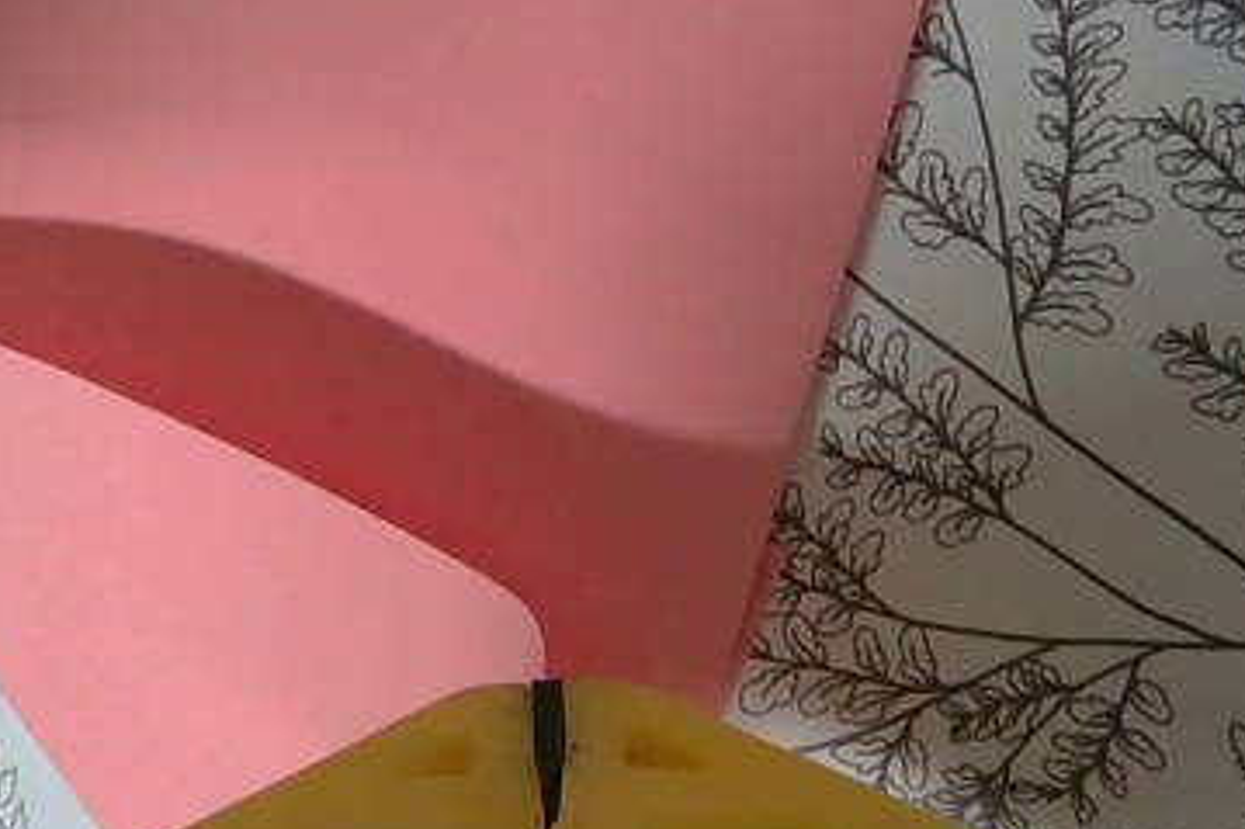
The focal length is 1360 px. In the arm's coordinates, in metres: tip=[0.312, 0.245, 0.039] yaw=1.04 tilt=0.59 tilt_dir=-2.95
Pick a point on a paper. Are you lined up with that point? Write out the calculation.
Paper: at (338, 29)
Spot straight below the gripper: (661, 648)
Gap right in the picture ≈ -0.027 m
Gap up in the picture ≈ 0.055 m
Picture right, in the arm's axes = (cos(yaw), sin(yaw)) = (cos(1.04), sin(1.04)) = (0.506, 0.862)
Picture up, in the arm's axes = (-sin(yaw), cos(yaw)) = (-0.862, 0.506)
Move = gap right × picture right + gap up × picture up = -0.027 × (0.506, 0.862) + 0.055 × (-0.862, 0.506) = (-0.061, 0.005) m
Goal = tip + move = (0.312, 0.245) + (-0.061, 0.005) = (0.251, 0.250) m
Length of the move = √((-0.061)² + 0.005²) = 0.061 m
Lined up (within 0.02 m)? 0.061 ≥ 0.02, so no
